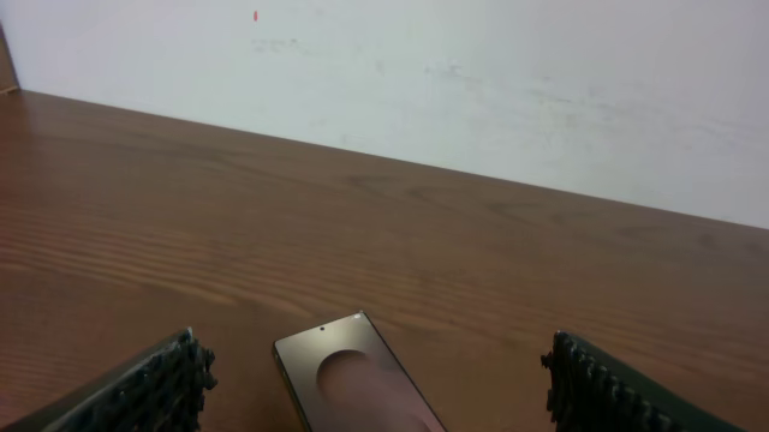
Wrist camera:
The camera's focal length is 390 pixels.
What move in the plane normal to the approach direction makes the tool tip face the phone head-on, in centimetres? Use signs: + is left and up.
(2.2, -14.7)
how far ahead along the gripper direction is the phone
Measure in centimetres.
11.1
